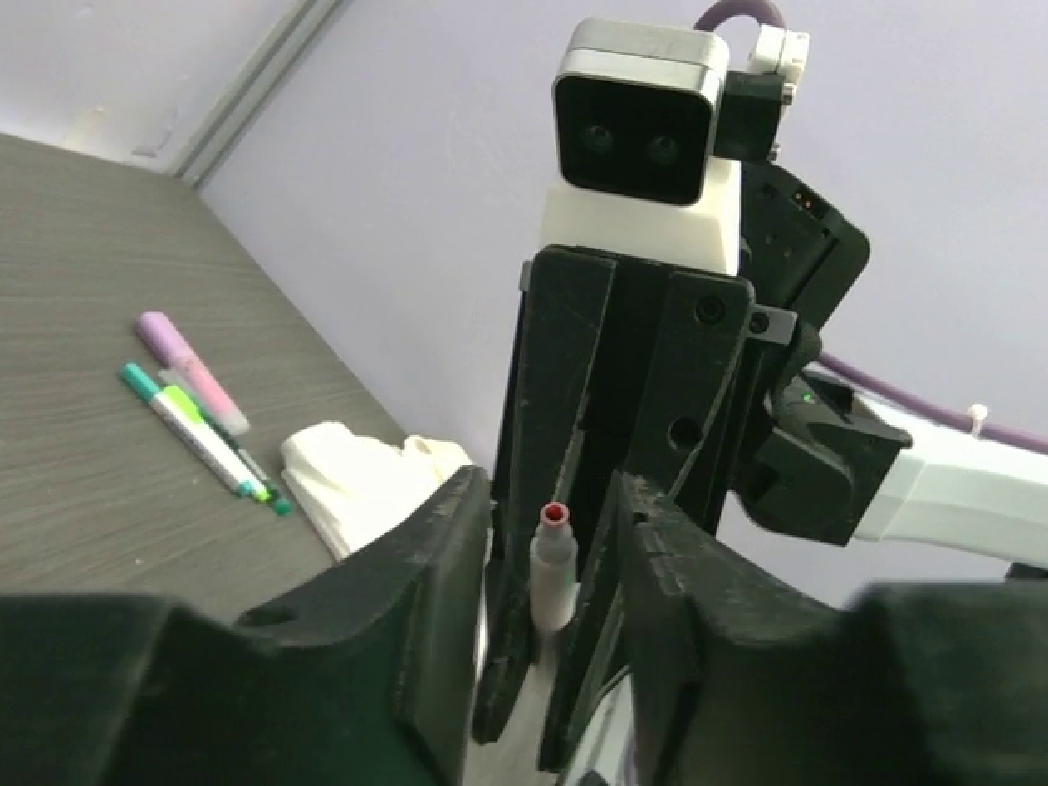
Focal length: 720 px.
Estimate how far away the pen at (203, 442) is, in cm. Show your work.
Physical span ≈ 12.2 cm
Edge pixels: (127, 365), (250, 490)
Span in the image = √((250 - 127)² + (490 - 365)²) = 175 px
Depth = focal length · physical span / span in the image = 720 · 12.2 / 175 = 50.2 cm
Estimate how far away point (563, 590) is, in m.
0.159
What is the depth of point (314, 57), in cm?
77.3
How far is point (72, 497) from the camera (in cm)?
40.0
